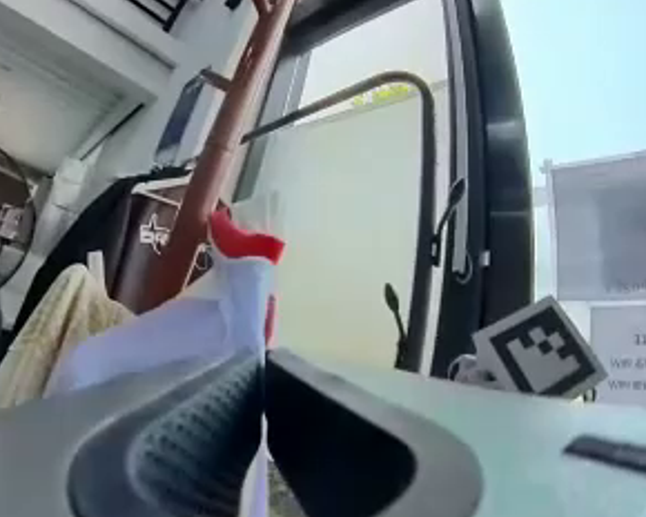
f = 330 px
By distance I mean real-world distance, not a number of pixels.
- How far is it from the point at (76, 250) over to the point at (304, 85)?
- 1.291m
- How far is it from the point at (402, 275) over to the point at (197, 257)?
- 0.712m
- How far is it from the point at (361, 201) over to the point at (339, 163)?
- 0.209m
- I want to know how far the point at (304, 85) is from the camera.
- 1.519m
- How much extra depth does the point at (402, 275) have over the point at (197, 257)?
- 0.629m
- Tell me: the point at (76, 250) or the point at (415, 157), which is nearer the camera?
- the point at (76, 250)
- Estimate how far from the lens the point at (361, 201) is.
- 1.087m
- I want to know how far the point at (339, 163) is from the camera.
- 1.204m
